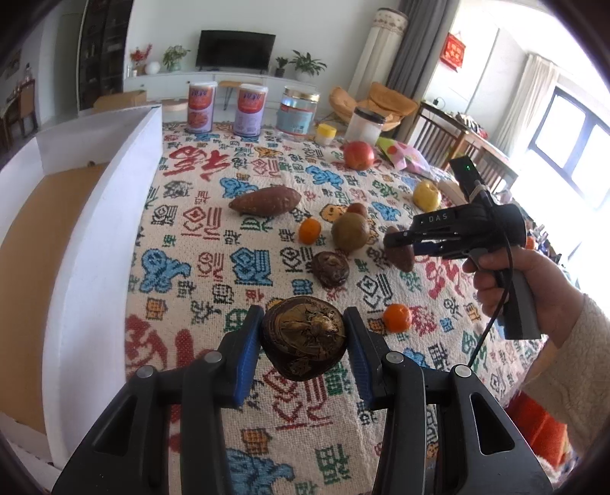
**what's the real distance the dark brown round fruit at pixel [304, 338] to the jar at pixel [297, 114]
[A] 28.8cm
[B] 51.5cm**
[B]

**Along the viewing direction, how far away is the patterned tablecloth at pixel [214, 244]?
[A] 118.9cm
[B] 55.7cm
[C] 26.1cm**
[C]

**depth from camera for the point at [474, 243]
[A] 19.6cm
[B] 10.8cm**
[A]

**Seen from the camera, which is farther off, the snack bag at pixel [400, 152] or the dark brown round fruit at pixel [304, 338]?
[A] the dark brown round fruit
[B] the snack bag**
[B]

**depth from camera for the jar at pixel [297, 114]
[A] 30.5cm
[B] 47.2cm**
[B]

